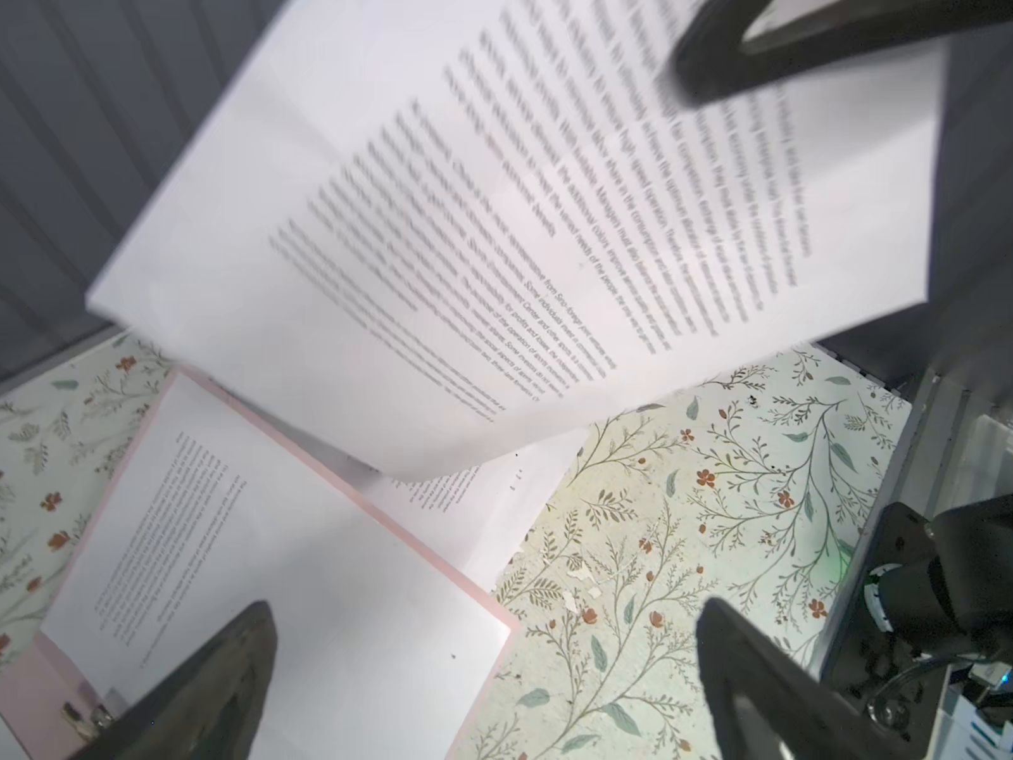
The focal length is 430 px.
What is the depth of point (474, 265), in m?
0.153
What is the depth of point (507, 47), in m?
0.108
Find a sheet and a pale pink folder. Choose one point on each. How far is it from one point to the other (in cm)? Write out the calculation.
Sheet: pixel (453, 244), depth ≈ 14.7 cm
Pale pink folder: pixel (43, 682), depth ≈ 31.8 cm
Difference across the image ≈ 40.9 cm
Depth difference = 31.8 - 14.7 = 17.1 cm
Straight-line distance = √(difference across the image² + depth difference²) = √(40.9² + 17.1²) = 44.3 cm
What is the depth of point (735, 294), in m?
0.168
